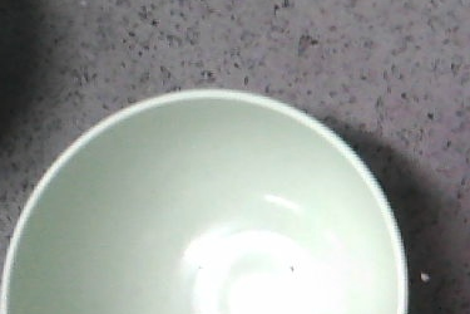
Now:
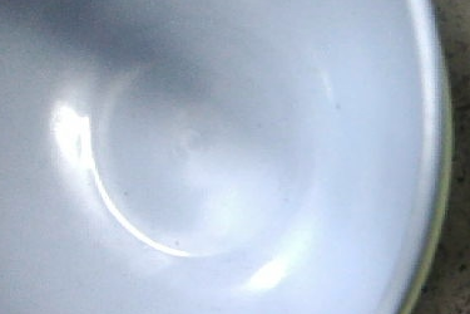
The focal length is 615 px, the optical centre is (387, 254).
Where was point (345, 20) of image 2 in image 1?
[334, 193]
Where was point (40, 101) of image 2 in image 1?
[128, 232]
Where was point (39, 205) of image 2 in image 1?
[128, 301]
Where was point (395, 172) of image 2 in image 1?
[367, 289]
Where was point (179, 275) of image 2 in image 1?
out of view
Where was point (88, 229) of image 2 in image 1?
out of view
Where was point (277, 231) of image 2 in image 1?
out of view
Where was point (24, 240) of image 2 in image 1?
out of view
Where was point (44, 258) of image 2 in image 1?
out of view
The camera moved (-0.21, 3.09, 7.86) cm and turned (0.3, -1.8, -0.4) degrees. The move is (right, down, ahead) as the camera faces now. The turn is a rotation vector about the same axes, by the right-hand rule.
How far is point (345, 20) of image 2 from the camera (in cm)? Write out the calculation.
In image 1: (334, 193)
Lens distortion: small
Without the rotation = (334, 193) rotated by (-0.3, 1.8, 0.4) degrees = (354, 196)
Shift in y = 196 - 20 = 176 px
Pixels from centre = 196 - 254 = -58 px
Depth = (focal length * move down - pixels from centre * move ahead) / shift = (615 * 3.09 - (-58) * 7.86) / 176 = (1900.35 - (-455.88)) / 176 = 2356.23 / 176 = 13.4 cm
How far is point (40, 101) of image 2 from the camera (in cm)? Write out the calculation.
In image 1: (128, 232)
Lens distortion: small
Without the rotation = (128, 232) rotated by (-0.3, 1.8, 0.4) degrees = (151, 234)
Shift in y = 234 - 101 = 133 px
Pixels from centre = 234 - 254 = -20 px
Depth = (focal length * move down - pixels from centre * move ahead) / shift = (615 * 3.09 - (-20) * 7.86) / 133 = (1900.35 - (-157.2)) / 133 = 2057.55 / 133 = 15.5 cm
